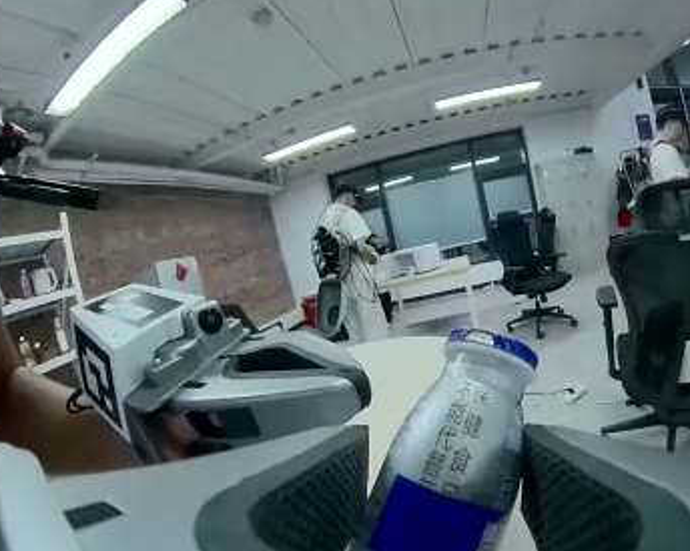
Tell me how far into the scene the spot at <245, 305> sits, measured from the camera. Write numbers in words. -> Four hundred ninety-two centimetres.
Which of these is closer to the viewer: the spot at <313, 173> or the spot at <448, 47>? -> The spot at <448, 47>.
I'm trying to tell which is farther from the camera, the spot at <235, 285> or the spot at <608, 401>. -> The spot at <235, 285>.
Straight-line distance, the spot at <313, 173> to the spot at <448, 47>? Write numbers in words. -> Three hundred fifty-five centimetres.
What's the range from the camera to the spot at <634, 183>? Write numbers in words. -> Three hundred twenty-nine centimetres.
Estimate the camera's range to the spot at <309, 311>. Write numbers in words. -> Five hundred sixty-two centimetres.
